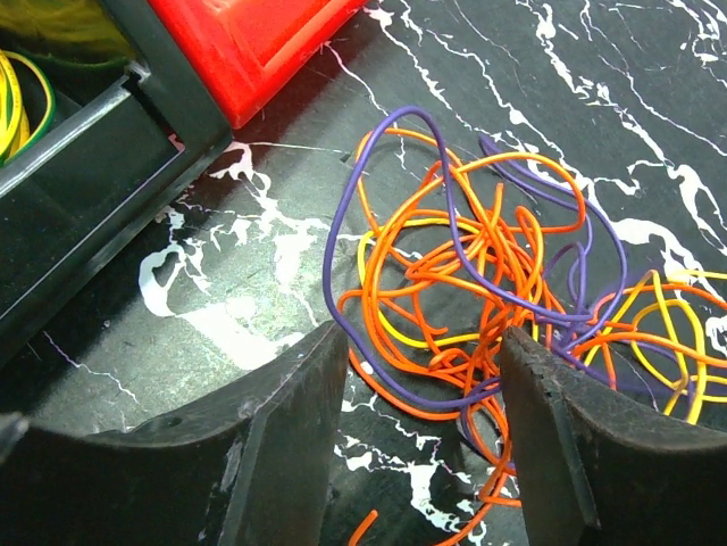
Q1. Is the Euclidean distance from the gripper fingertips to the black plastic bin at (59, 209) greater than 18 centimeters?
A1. No

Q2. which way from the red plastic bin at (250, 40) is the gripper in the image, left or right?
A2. Right

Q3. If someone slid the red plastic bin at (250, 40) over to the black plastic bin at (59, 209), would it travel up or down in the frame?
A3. Down

